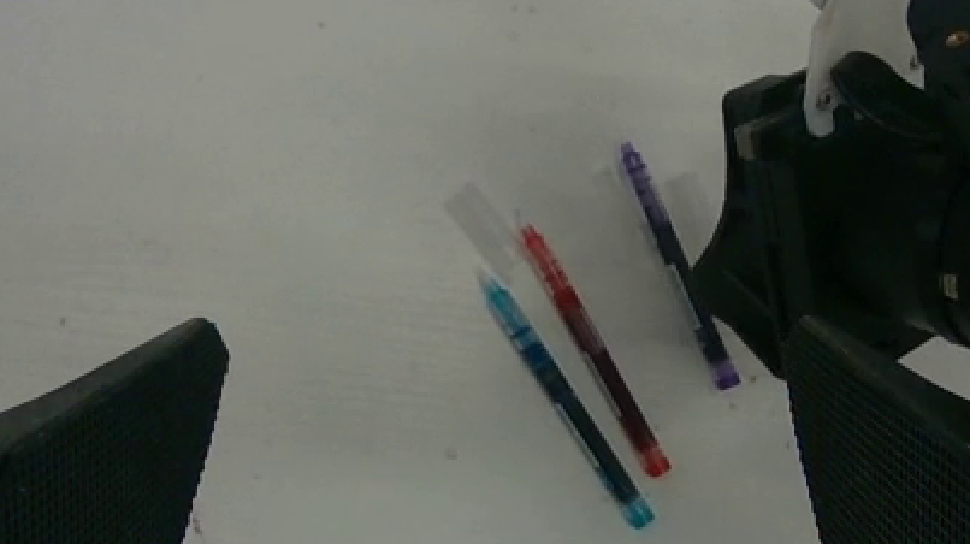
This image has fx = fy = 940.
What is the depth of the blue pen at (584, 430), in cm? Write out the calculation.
Physical size ≈ 11.9 cm
Opposite edges: (483, 275), (645, 523)
Size in the image = √((645 − 483)² + (523 − 275)²) = 296 px
Distance from the camera = focal length × physical size / size in the image = 940 × 11.9 / 296 = 37.8 cm
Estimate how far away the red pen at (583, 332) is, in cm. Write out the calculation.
Physical size ≈ 11.6 cm
Opposite edges: (524, 225), (662, 474)
Size in the image = √((662 − 524)² + (474 − 225)²) = 285 px
Distance from the camera = focal length × physical size / size in the image = 940 × 11.6 / 285 = 38.3 cm
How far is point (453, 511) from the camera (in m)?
0.36
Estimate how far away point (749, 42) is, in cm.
45.4
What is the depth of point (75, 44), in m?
0.38
